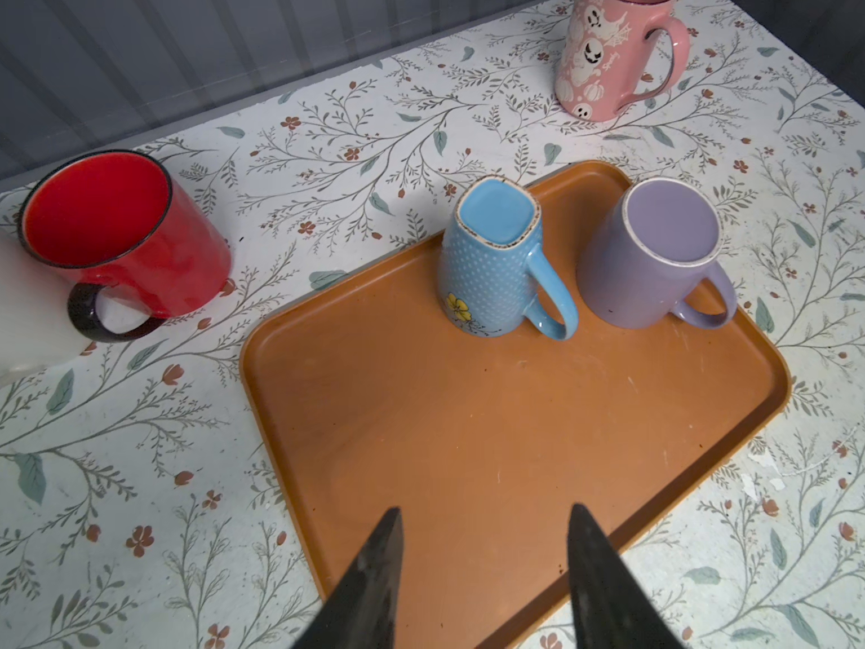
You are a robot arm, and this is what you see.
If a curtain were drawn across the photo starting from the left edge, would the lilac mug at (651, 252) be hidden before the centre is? no
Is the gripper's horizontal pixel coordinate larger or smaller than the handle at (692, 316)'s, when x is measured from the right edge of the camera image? larger
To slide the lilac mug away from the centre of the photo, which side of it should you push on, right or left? left
